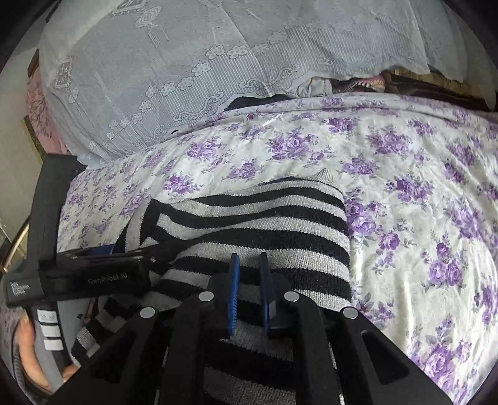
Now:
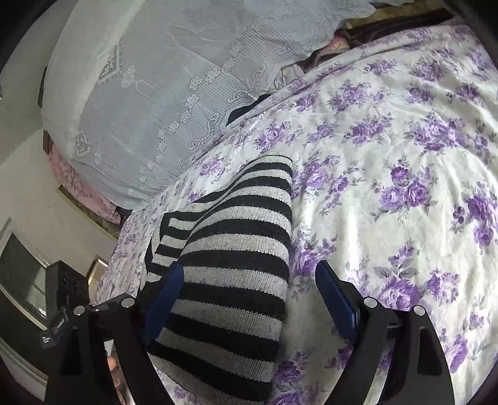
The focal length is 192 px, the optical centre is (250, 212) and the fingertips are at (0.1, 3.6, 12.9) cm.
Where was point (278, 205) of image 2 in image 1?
[344, 256]
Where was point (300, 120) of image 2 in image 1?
[331, 141]
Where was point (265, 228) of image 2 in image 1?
[341, 287]
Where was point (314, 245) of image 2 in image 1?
[369, 307]
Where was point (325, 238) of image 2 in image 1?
[381, 302]
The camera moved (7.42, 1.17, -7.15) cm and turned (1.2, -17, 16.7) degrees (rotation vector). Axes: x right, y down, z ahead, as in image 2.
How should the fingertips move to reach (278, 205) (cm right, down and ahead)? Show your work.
In image 1: (344, 256)
Lens distortion: noticeable, but triangulation still works here
With the camera's turn undone = (344, 256) rotated by (-1.2, 17, -16.7) degrees = (442, 226)
Disparity in x = 442 − 278 = 164 px
Pixels from centre = 442 − 250 = 192 px
Depth = (focal length × move right − pixels from centre × move ahead) ÷ disparity = (192 × 7.42 − 192 × (-7.15)) ÷ 164 = (1424.64 − (-1372.8)) ÷ 164 = 2797.44 ÷ 164 = 17.1 cm
Right of the camera = (x − centre x) × depth ÷ focal length = (278 − 250) × 17.1 ÷ 192 = 2.5 cm
Down from the camera = (y − centre y) × depth ÷ focal length = (205 − 212) × 17.1 ÷ 192 = -0.6 cm
Offset = (right, down, depth) − fingertips = (2.5, -0.6, 17.1) − (0.1, 3.6, 12.9) = (2.4, -4.2, 4.2) cm
Between the fingers? no
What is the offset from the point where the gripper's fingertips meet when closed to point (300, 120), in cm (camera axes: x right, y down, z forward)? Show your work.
In image 1: (331, 141)
Lens distortion: noticeable, but triangulation still works here
With the camera's turn undone = (331, 141) rotated by (-1.2, 17, -16.7) degrees = (378, 101)
Disparity in x = 378 − 300 = 78 px
Pixels from centre = 378 − 250 = 128 px
Depth = (focal length × move right − pixels from centre × move ahead) ÷ disparity = (192 × 7.42 − 128 × (-7.15)) ÷ 78 = (1424.64 − (-915.2)) ÷ 78 = 2339.84 ÷ 78 = 30.0 cm
Right of the camera ≈ 8.7 cm
Down from the camera ≈ -16.1 cm
Offset = (right, down, depth) − fingertips = (8.7, -16.1, 30.0) − (0.1, 3.6, 12.9) = (8.6, -19.7, 17.1) cm
Between the fingers? no
